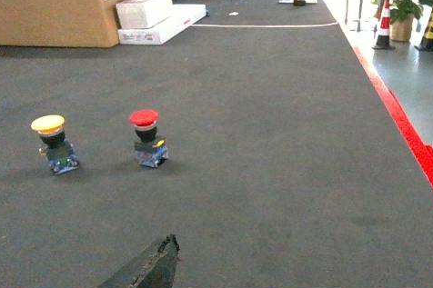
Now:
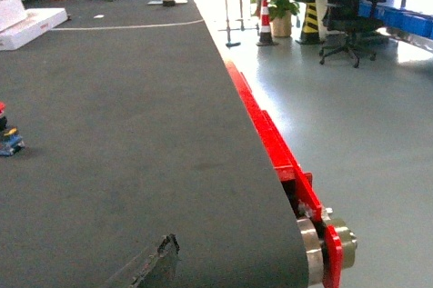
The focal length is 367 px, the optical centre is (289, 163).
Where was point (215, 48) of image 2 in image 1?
[355, 56]
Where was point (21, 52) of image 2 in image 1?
[166, 47]
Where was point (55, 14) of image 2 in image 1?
[196, 11]
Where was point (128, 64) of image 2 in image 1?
[265, 69]
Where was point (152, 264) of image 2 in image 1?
on the gripper
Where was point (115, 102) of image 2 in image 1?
[256, 113]
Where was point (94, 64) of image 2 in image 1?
[231, 65]
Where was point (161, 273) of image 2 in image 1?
on the gripper
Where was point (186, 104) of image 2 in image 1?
[332, 126]
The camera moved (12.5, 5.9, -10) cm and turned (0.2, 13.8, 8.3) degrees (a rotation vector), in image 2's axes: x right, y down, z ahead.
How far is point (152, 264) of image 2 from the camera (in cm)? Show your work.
In image 1: it moves with the camera, so can't triangulate
Depth ≈ 8.4 cm
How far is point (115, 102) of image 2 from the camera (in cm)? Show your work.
In image 1: (256, 113)
Lens distortion: small
Corrected for the turn = (256, 113) rotated by (-0.2, -13.8, -8.3) degrees = (156, 124)
Parallax in x = 156 - 115 = 41 px
Pixels from centre = 156 - 289 = -133 px
Depth = (focal length * move right - pixels from centre * move ahead) / parallax = (367 * 12.5 - (-133) * (-10)) / 41 = (4587.5 - 1330) / 41 = 3257.5 / 41 = 79.5 cm
